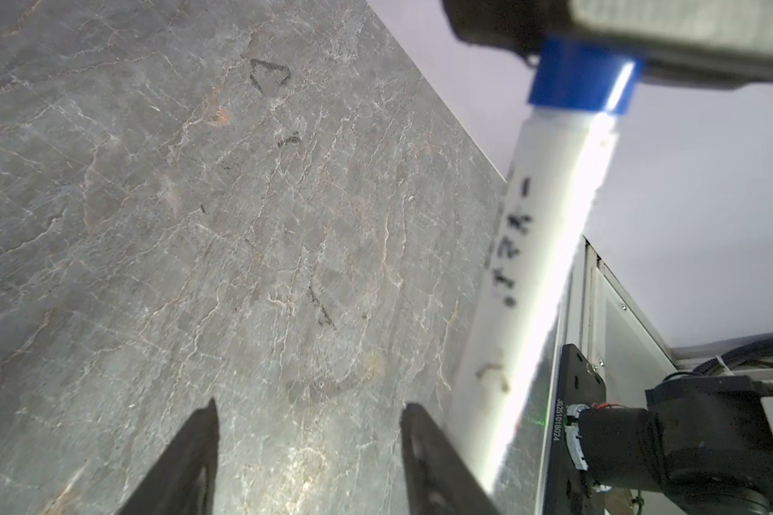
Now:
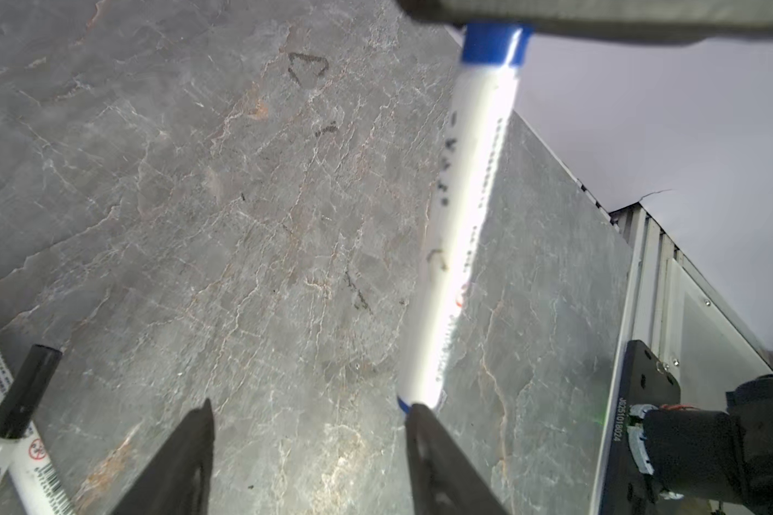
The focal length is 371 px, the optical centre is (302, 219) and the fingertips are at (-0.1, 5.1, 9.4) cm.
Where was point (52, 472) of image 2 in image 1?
out of view
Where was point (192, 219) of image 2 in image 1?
[146, 232]
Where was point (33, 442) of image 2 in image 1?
out of view
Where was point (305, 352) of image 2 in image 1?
[268, 373]
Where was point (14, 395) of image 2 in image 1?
out of view
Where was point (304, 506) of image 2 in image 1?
out of view
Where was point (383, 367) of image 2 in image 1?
[346, 383]
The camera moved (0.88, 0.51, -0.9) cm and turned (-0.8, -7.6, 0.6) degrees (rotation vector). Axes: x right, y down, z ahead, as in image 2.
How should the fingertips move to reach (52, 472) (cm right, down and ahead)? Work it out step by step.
In image 1: out of view, so can't triangulate
Depth ≈ 16.6 cm
Right of the camera ≈ -11.2 cm
Down from the camera ≈ 10.6 cm
Offset = (right, down, depth) - fingertips = (-11.2, 10.6, 16.6) - (-0.1, 5.1, 9.4) = (-11.1, 5.5, 7.2) cm
Between the fingers? no
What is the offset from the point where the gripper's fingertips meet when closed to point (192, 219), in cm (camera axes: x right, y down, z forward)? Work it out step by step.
In image 1: (146, 232)
Lens distortion: small, but non-square pixels can throw off triangulation
Depth ≈ 24.4 cm
Right of the camera = (x - centre x) * depth / focal length = (192 - 302) * 24.4 / 371 = -7.2 cm
Down from the camera = (y - centre y) * depth / focal length = (219 - 219) * 24.4 / 371 = 0.0 cm
Offset = (right, down, depth) - fingertips = (-7.2, 0.0, 24.4) - (-0.1, 5.1, 9.4) = (-7.1, -5.1, 15.0) cm
Between the fingers? no
